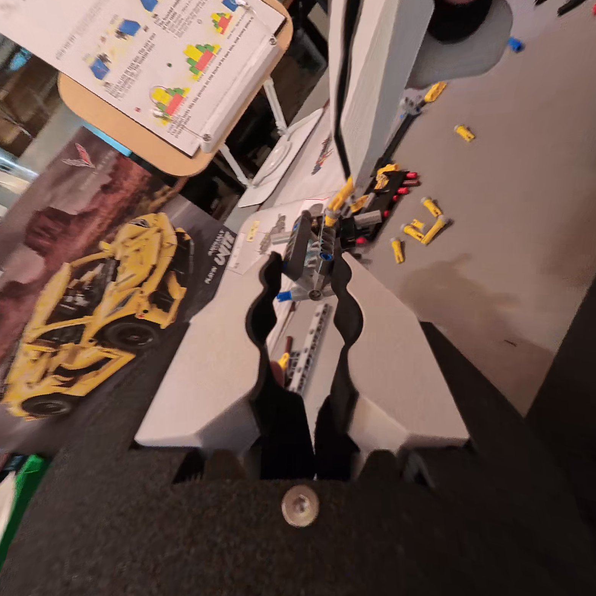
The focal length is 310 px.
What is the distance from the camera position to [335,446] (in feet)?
0.61

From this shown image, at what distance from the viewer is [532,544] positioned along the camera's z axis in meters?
0.05

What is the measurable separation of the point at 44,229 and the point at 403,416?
18.46 inches

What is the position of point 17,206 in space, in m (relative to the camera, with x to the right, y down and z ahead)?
(-0.329, -0.109, 0.369)

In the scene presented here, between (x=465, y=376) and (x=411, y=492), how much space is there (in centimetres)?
3.7

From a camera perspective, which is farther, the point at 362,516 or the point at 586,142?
the point at 586,142

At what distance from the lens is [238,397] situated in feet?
0.24

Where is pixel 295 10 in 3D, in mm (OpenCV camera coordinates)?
(-10, -1768, 1838)

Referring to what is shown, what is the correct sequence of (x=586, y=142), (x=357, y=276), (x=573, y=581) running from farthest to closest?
(x=586, y=142) → (x=357, y=276) → (x=573, y=581)

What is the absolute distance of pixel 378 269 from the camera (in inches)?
9.43

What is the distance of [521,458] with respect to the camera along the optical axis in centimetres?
6.0

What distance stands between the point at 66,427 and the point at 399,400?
45.7cm

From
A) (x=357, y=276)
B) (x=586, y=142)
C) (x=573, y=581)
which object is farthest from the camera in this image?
(x=586, y=142)

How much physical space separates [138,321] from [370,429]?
0.43 m

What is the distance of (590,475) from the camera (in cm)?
9.0

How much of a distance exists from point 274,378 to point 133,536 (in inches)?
7.75

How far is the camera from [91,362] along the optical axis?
0.40 m

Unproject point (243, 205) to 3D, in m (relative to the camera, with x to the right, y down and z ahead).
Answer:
(-0.114, -0.200, 0.654)

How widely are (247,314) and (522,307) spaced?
135mm

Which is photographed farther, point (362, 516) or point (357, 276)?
point (357, 276)

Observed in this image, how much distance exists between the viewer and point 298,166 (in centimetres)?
50.0

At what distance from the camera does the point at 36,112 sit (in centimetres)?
393.4
